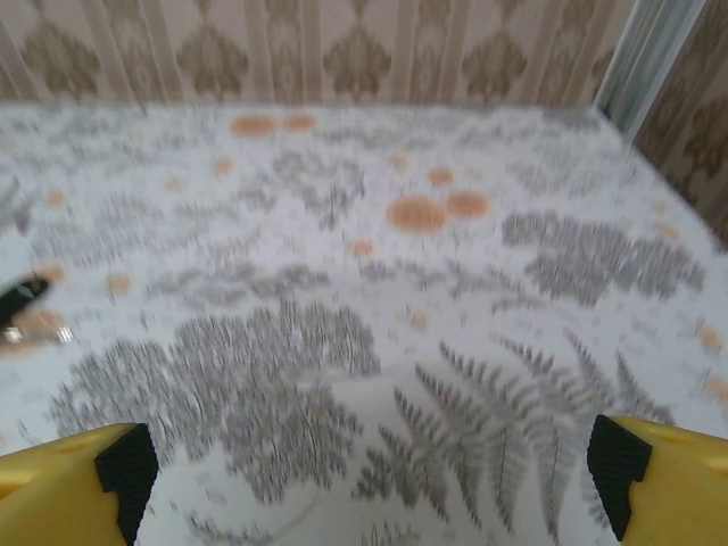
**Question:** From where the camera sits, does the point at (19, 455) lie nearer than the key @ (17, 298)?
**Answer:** yep

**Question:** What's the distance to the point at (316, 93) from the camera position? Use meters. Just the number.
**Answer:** 0.462

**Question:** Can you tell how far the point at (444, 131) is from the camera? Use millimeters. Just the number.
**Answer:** 403

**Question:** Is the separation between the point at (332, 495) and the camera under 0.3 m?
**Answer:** yep

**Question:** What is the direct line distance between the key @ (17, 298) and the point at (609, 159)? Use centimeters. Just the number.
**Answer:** 44.2

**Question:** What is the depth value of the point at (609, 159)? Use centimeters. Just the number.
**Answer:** 38.1

